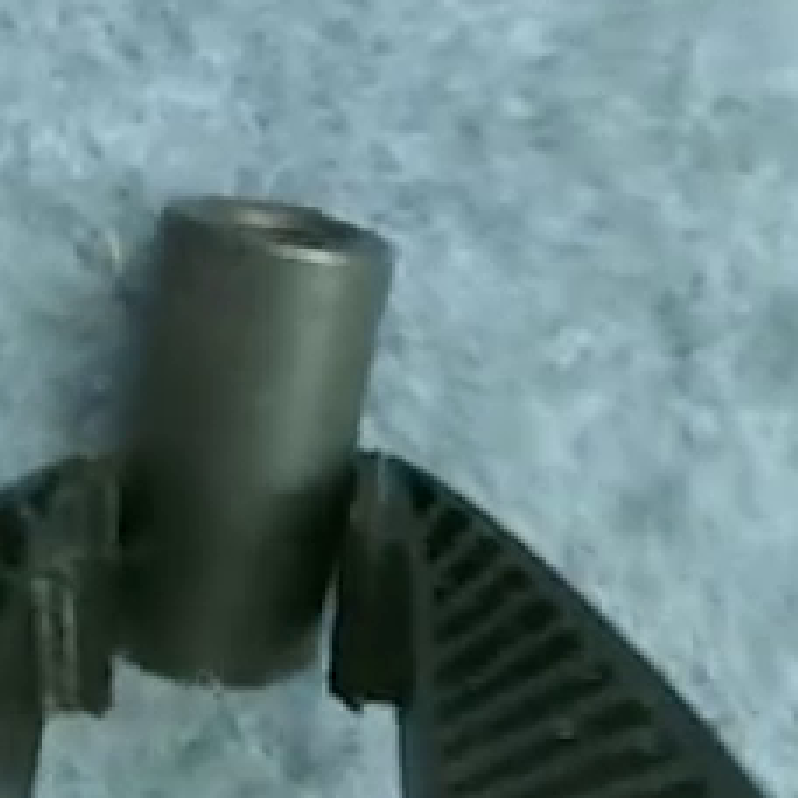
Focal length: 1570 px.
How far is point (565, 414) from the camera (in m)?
0.127
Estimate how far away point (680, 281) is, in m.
0.125
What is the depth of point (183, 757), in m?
0.134
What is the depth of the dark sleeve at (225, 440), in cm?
12.1
